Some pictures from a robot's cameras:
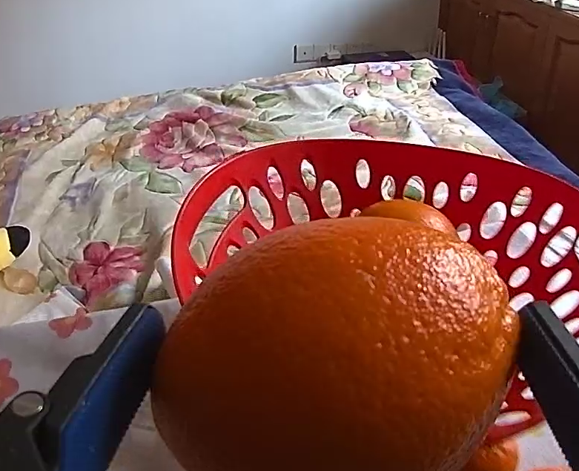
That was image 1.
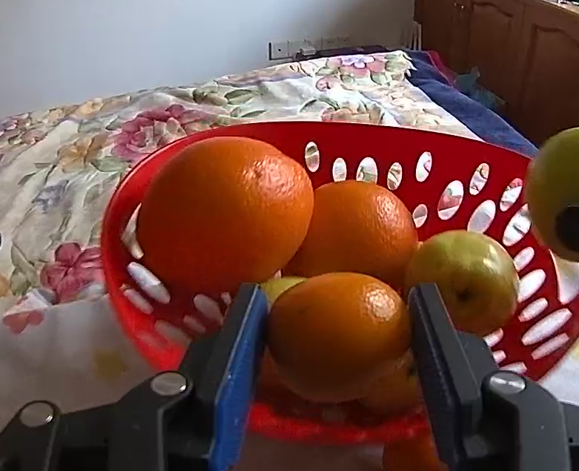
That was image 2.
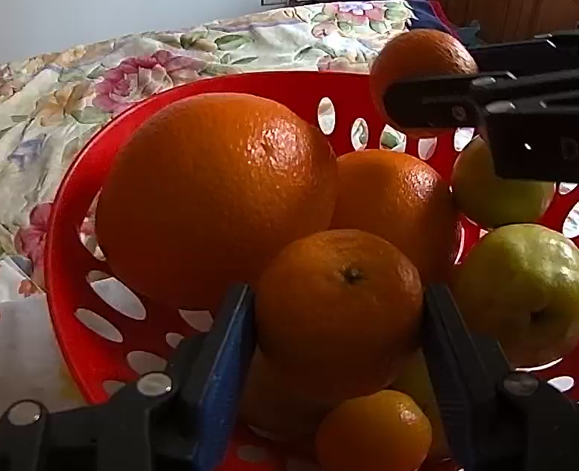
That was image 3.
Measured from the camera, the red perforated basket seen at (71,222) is 0.15 meters away.
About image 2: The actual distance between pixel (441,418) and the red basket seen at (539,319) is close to 0.15 meters.
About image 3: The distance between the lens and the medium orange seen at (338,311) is 0.10 meters.
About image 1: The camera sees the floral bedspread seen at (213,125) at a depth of 1.11 meters.
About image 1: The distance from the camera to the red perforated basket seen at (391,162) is 0.33 meters.
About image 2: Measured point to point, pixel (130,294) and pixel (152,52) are 1.91 meters apart.
